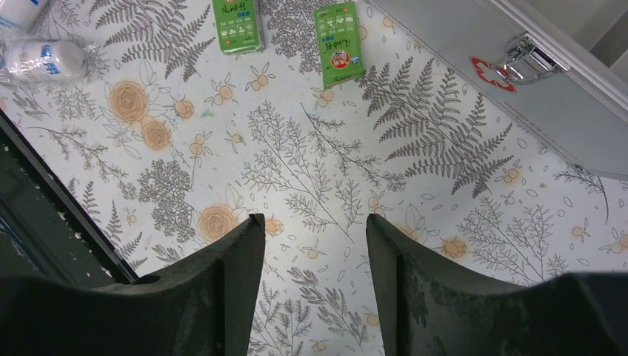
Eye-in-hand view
Question: distance camera the point at column 562, row 88
a. 7 in
b. 4 in
Answer: a. 7 in

Question: Which object, the point at column 418, row 130 or the point at column 54, row 274, has more distance to the camera?
a. the point at column 54, row 274
b. the point at column 418, row 130
Answer: a. the point at column 54, row 274

Question: Tell me how far into the scene the point at column 27, row 133 sits, measured from the camera.
a. 26 in
b. 13 in
Answer: b. 13 in

Question: Which sits closer to the camera, the point at column 87, row 110 or the point at column 525, row 27, in this frame?
a. the point at column 87, row 110
b. the point at column 525, row 27
Answer: b. the point at column 525, row 27

Question: What is the direct line distance between the point at column 87, row 110 and the point at column 543, row 210?
a. 17 in
b. 29 in
Answer: a. 17 in

Question: Give the depth of the point at column 543, row 210 relative to the camera.
a. 36 in
b. 65 in
c. 20 in
d. 11 in
Answer: d. 11 in

